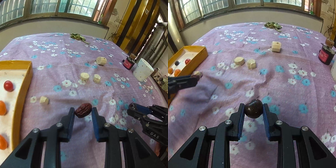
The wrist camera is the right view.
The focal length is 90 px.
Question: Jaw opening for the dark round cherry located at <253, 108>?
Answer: About 0.03 m.

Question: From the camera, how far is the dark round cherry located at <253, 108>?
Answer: About 0.11 m.

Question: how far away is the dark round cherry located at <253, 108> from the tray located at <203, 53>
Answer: About 0.29 m.

